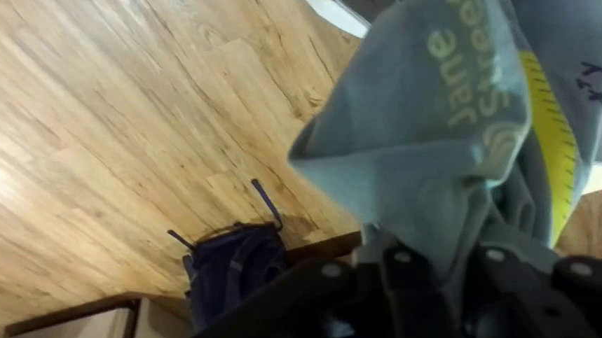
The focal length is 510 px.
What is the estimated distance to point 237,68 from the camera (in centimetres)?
144.5

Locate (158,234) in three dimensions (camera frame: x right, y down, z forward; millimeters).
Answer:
(-542, 254, 1996)

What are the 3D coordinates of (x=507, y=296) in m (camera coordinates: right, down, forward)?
(0.042, 0.026, 0.102)

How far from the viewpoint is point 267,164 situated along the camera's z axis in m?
1.733

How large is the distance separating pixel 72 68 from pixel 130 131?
0.835 ft

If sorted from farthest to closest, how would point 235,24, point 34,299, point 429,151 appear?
point 34,299 > point 235,24 > point 429,151

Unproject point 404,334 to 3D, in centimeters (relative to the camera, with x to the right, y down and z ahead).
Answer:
(1.8, 2.9, 8.9)

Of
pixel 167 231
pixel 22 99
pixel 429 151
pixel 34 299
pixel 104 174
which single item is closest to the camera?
pixel 429 151

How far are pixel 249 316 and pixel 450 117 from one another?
0.244ft

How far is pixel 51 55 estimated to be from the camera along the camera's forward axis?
4.599 feet

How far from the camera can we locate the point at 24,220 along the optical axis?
1.900 meters

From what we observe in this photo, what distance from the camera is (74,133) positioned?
5.271 ft

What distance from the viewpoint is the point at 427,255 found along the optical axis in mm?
129

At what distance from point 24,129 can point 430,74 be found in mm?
1684

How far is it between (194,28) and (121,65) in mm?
239

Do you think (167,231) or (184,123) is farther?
(167,231)

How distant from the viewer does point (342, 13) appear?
16.77 inches

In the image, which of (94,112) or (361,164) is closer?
(361,164)

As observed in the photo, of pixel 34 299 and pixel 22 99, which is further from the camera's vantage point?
pixel 34 299

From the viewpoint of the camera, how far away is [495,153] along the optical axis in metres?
0.132

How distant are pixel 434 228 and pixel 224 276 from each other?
1794 millimetres

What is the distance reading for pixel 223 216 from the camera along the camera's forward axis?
6.339ft

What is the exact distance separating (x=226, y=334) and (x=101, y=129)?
5.298ft
